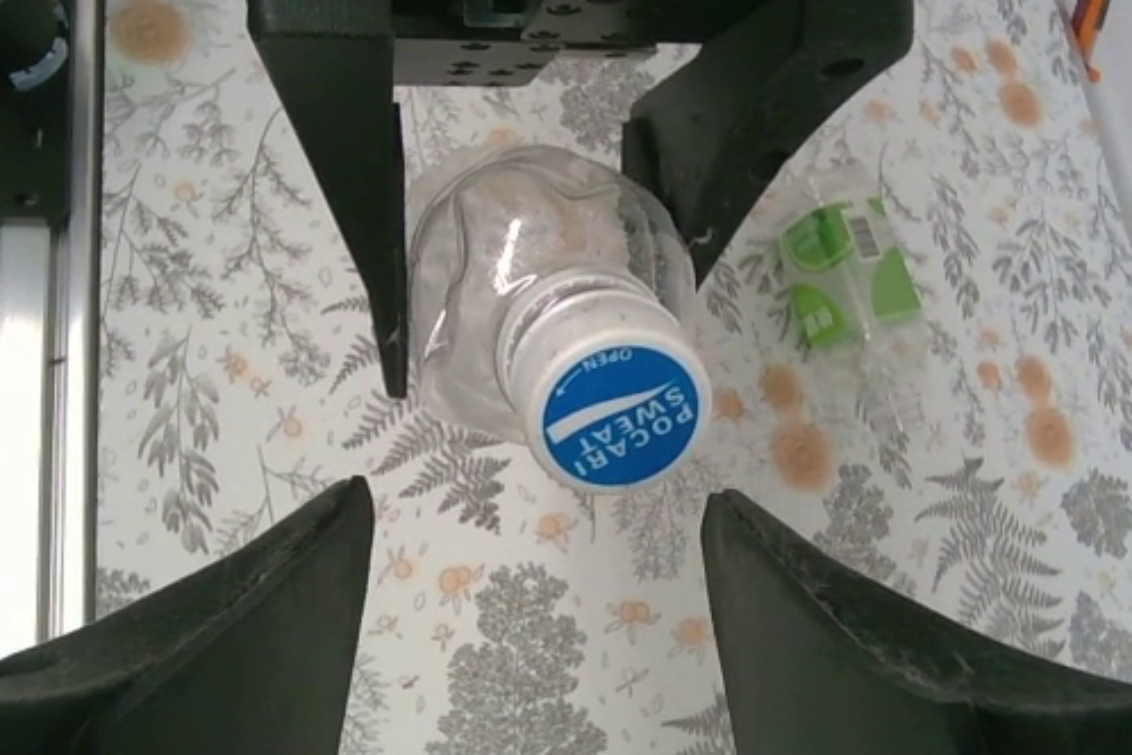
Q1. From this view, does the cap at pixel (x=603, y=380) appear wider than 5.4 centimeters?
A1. No

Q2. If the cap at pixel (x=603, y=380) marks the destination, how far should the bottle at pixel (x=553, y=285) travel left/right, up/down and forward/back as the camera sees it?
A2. Right 0.7 centimeters, down 1.6 centimeters and back 1.5 centimeters

